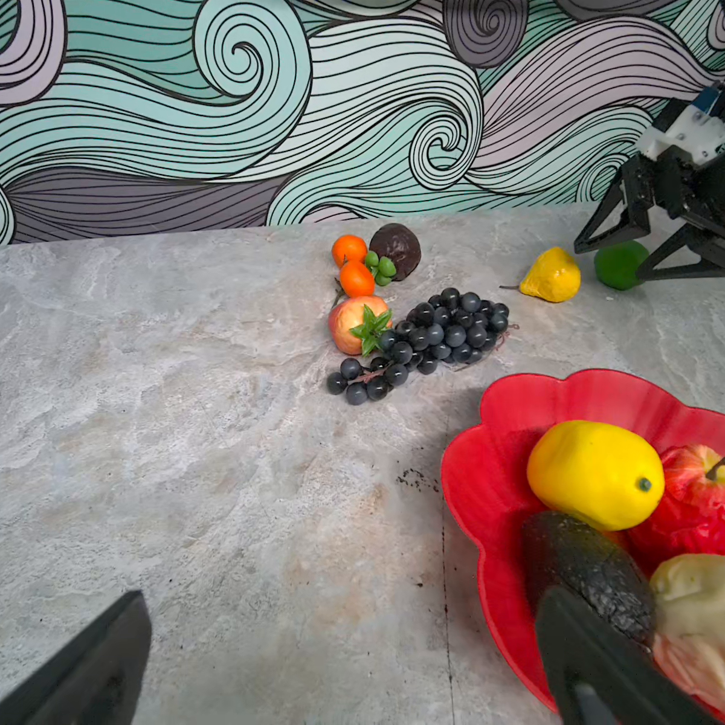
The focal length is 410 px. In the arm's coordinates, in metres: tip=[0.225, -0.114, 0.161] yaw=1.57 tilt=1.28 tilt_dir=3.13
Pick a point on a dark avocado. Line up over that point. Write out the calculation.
Dark avocado: pixel (571, 557)
Spot straight below the gripper: below the picture
Gap right in the picture ≈ 0.130 m
Gap up in the picture ≈ 0.061 m
Picture right, in the arm's axes = (cos(yaw), sin(yaw)) = (cos(1.57), sin(1.57)) = (0.001, 1.000)
Picture up, in the arm's axes = (-sin(yaw), cos(yaw)) = (-1.000, 0.001)
Move = gap right · picture right + gap up · picture up = 0.130 · (0.001, 1.000) + 0.061 · (-1.000, 0.001) = (-0.061, 0.130) m
Target = tip + move = (0.225, -0.114) + (-0.061, 0.130) = (0.164, 0.016) m
Distance to move = √((-0.061)² + 0.130²) = 0.144 m
Already lined up (within 0.02 m)? 0.144 ≥ 0.02, so no
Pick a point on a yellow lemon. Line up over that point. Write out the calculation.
Yellow lemon: pixel (595, 466)
Spot straight below the gripper: below the picture
Gap right in the picture ≈ 0.153 m
Gap up in the picture ≈ 0.102 m
Picture right, in the arm's axes = (cos(yaw), sin(yaw)) = (cos(1.57), sin(1.57)) = (0.001, 1.000)
Picture up, in the arm's axes = (-sin(yaw), cos(yaw)) = (-1.000, 0.001)
Move = gap right · picture right + gap up · picture up = 0.153 · (0.001, 1.000) + 0.102 · (-1.000, 0.001) = (-0.102, 0.153) m
Target = tip + move = (0.225, -0.114) + (-0.102, 0.153) = (0.123, 0.039) m
Distance to move = √((-0.102)² + 0.153²) = 0.184 m
Already lined up (within 0.02 m)? 0.184 ≥ 0.02, so no
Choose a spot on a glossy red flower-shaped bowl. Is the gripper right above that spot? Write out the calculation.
Glossy red flower-shaped bowl: pixel (631, 399)
Spot straight below the gripper: below the picture
Gap right in the picture ≈ 0.236 m
Gap up in the picture ≈ 0.184 m
Picture right, in the arm's axes = (cos(yaw), sin(yaw)) = (cos(1.57), sin(1.57)) = (0.001, 1.000)
Picture up, in the arm's axes = (-sin(yaw), cos(yaw)) = (-1.000, 0.001)
Move = gap right · picture right + gap up · picture up = 0.236 · (0.001, 1.000) + 0.184 · (-1.000, 0.001) = (-0.184, 0.236) m
Target = tip + move = (0.225, -0.114) + (-0.184, 0.236) = (0.041, 0.122) m
Distance to move = √((-0.184)² + 0.236²) = 0.299 m
Lined up (within 0.02 m)? 0.299 ≥ 0.02, so no
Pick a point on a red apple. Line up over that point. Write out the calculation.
Red apple: pixel (345, 318)
Spot straight below the gripper: below the picture
Gap right in the picture ≈ 0.012 m
Gap up in the picture ≈ 0.267 m
Picture right, in the arm's axes = (cos(yaw), sin(yaw)) = (cos(1.57), sin(1.57)) = (0.001, 1.000)
Picture up, in the arm's axes = (-sin(yaw), cos(yaw)) = (-1.000, 0.001)
Move = gap right · picture right + gap up · picture up = 0.012 · (0.001, 1.000) + 0.267 · (-1.000, 0.001) = (-0.267, 0.012) m
Target = tip + move = (0.225, -0.114) + (-0.267, 0.012) = (-0.042, -0.102) m
Distance to move = √((-0.267)² + 0.012²) = 0.267 m
Already lined up (within 0.02 m)? 0.267 ≥ 0.02, so no
